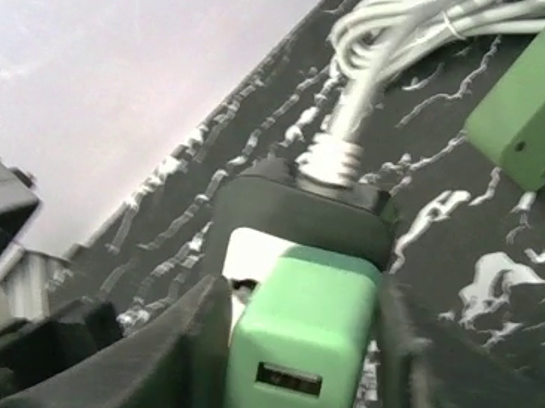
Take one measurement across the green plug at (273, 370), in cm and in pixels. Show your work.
Actual size ~ 2.3 cm
Opposite edges: (228, 360), (355, 390)
Size in pixels = sqrt((355 - 228)**2 + (390 - 360)**2) = 130 px
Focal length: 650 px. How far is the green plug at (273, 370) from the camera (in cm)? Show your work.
Depth = focal length * actual size / size in pixels = 650 * 2.3 / 130 = 11.5 cm
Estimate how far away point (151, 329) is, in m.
0.104
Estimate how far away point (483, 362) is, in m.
0.092
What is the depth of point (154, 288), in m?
0.481
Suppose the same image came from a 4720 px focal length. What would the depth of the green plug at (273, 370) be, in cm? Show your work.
Depth = focal length * actual size / size in pixels = 4720 * 2.3 / 130 = 83.5 cm
